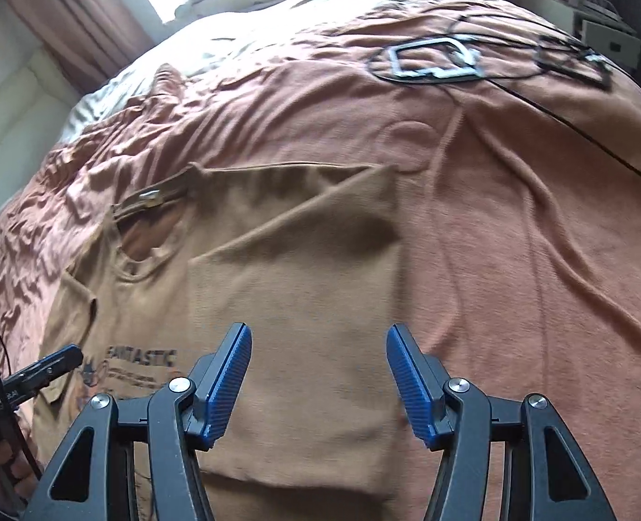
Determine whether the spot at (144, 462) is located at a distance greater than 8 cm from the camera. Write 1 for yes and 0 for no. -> 1
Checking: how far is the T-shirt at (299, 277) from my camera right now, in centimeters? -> 18.8
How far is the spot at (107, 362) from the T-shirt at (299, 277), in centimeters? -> 19.6
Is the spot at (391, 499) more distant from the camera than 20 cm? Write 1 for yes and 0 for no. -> 0
